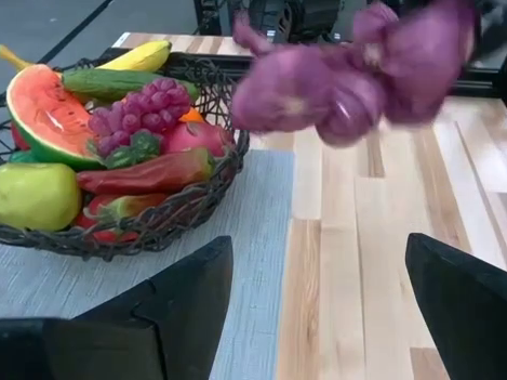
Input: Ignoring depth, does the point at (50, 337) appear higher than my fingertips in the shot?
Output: No.
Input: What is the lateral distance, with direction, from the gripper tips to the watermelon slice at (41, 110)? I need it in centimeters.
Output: 26.2 cm to the left, roughly.
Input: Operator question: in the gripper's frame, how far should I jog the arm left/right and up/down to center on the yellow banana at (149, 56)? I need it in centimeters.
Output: The in-plane displacement from the gripper axis to the yellow banana at (149, 56) amounts to 19.3 cm to the left and 6.3 cm up.
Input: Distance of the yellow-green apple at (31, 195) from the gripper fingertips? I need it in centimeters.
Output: It's 30.7 cm.
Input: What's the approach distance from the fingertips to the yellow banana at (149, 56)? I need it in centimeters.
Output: Approx. 39.3 cm.
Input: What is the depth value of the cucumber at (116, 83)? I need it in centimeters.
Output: Close to 40.1 cm.
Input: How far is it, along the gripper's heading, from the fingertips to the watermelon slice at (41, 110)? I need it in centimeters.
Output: Approx. 26.2 cm.
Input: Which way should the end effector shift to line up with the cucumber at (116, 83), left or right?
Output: left
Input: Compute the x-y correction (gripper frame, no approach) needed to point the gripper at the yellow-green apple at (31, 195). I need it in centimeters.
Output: Go 23.7 cm to the left and 5.4 cm down.
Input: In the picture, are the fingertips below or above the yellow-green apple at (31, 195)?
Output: In the picture, the fingertips are below the yellow-green apple at (31, 195).
